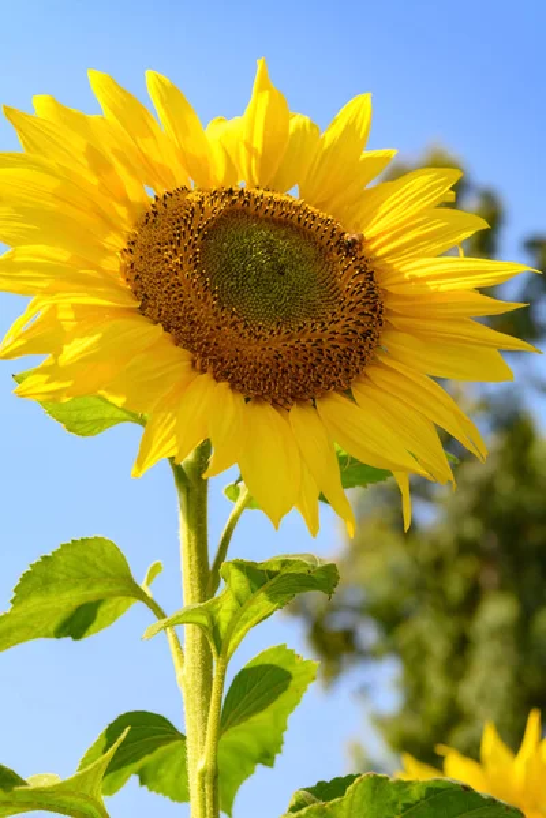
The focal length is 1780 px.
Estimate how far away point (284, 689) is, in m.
0.893
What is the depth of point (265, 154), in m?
0.930
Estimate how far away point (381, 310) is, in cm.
89.8
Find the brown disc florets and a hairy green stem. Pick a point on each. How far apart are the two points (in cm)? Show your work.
Brown disc florets: at (257, 289), depth ≈ 88.0 cm
Hairy green stem: at (227, 539), depth ≈ 85.2 cm
Gap in the image plane ≈ 12.2 cm
Depth gap = 88.0 − 85.2 = 2.8 cm
Straight-line distance = √(gap in the image plane² + depth gap²) = √(12.2² + 2.8²) = 12.5 cm
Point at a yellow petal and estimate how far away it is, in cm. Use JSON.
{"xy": [448, 274], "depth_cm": 89.3}
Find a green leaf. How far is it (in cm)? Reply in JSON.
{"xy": [397, 800], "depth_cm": 76.0}
